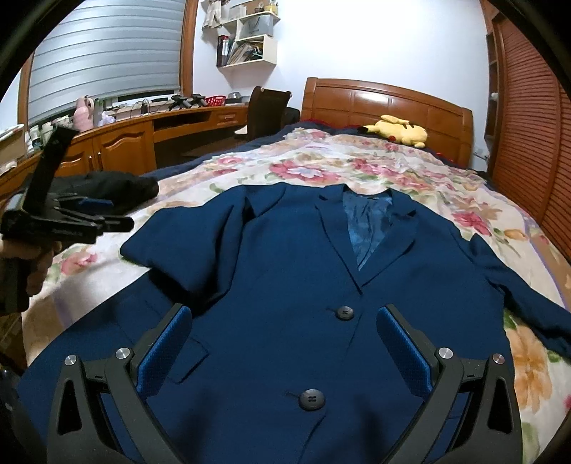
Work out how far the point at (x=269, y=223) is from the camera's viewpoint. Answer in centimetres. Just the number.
34.0
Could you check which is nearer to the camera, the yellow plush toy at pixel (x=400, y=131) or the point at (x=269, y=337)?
point at (x=269, y=337)
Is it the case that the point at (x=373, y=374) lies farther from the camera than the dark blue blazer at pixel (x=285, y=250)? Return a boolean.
false
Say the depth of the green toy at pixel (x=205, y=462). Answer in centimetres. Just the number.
not in this picture
